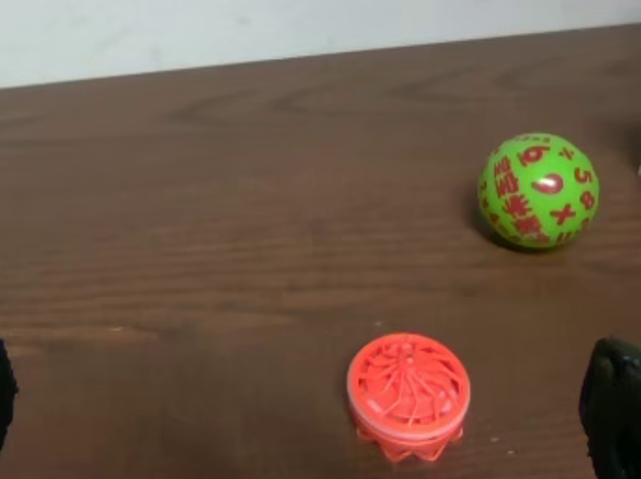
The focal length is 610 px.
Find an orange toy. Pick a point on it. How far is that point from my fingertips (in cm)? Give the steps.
Where the fingertips would meet: pixel (280, 370), depth ≈ 9.5 cm
Orange toy: pixel (407, 377), depth ≈ 25.9 cm
Ahead = object depth - fingertip depth = 25.9 - 9.5 = 16.4 cm
Right of the fingertips ≈ 5.3 cm
Down from the fingertips ≈ 6.1 cm
Straight-line distance = √(ahead² + right² + down²) = √(16.4² + 5.3² + 6.1²) = 18.3 cm
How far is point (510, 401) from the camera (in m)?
0.273
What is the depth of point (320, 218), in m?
0.395
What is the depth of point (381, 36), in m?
0.605
